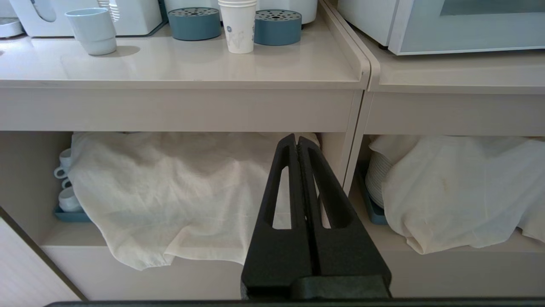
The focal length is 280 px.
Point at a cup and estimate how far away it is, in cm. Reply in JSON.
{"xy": [91, 22], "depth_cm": 51.8}
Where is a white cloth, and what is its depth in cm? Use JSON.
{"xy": [169, 186], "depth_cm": 75.0}
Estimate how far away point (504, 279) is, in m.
0.87
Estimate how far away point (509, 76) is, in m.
0.48
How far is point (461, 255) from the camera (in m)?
0.79
